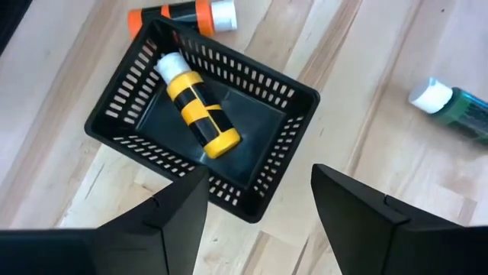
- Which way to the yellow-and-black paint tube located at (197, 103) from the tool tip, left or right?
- Left, I think.
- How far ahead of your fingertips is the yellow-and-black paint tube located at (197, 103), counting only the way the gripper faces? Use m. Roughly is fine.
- Roughly 0.11 m.
